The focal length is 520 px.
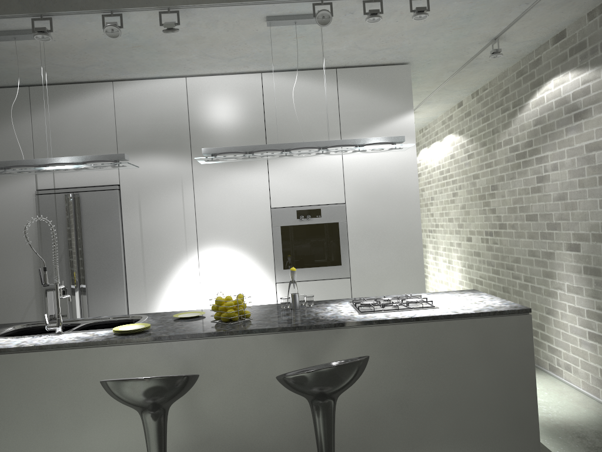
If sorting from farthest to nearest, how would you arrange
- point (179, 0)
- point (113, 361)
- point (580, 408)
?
point (580, 408) > point (179, 0) > point (113, 361)

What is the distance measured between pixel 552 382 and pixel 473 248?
229 cm

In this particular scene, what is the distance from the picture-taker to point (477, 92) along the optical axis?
20.2 feet

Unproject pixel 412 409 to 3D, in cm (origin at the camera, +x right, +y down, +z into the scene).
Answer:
(64, 105, 299)

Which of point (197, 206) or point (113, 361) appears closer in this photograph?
point (113, 361)

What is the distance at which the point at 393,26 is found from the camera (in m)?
3.96

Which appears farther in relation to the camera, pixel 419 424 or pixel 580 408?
pixel 580 408

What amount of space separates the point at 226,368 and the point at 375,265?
2282 mm

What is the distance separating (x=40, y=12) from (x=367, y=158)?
2.86 m

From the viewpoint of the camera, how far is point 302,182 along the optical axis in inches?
192

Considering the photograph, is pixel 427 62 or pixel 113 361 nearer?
pixel 113 361

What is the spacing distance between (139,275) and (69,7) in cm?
237

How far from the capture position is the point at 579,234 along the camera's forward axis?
13.9 feet

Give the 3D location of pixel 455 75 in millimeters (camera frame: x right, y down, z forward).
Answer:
(1623, -1580, 5485)

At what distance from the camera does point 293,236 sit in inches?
191

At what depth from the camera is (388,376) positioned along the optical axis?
2981 mm

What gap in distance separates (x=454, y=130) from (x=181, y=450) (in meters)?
5.56

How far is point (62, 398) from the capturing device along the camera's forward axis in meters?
2.92

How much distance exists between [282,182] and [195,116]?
1006 millimetres

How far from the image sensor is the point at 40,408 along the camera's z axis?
2914mm

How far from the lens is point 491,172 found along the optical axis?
5904mm

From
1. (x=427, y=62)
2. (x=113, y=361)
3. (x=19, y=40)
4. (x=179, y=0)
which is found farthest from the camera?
(x=427, y=62)

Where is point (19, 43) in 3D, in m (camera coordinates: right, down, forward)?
(-2.04, -1.32, 3.78)
